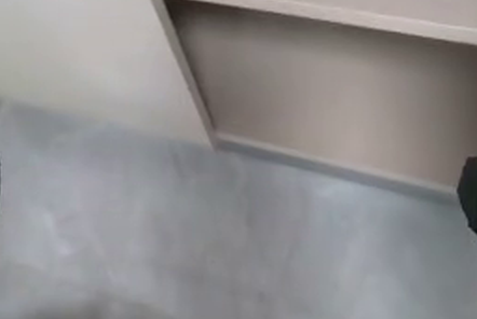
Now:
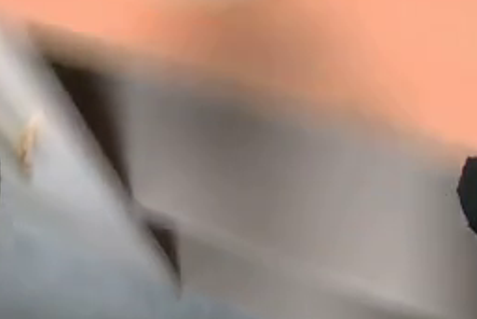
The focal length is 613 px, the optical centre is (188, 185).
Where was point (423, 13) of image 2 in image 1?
out of view
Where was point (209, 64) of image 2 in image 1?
out of view
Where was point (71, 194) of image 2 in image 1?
out of view
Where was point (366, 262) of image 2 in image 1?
[428, 0]
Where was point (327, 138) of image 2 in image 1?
out of view
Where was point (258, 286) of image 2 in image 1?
[296, 118]
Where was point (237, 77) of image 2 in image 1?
out of view
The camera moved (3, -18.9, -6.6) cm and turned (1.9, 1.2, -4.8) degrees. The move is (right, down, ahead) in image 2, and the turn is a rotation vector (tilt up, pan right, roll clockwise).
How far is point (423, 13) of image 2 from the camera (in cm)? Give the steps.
Match in image 1: out of view, so can't triangulate
Estimated depth ≈ 24.9 cm
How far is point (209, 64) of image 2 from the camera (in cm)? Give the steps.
Match in image 1: out of view, so can't triangulate
Estimated depth ≈ 25.3 cm
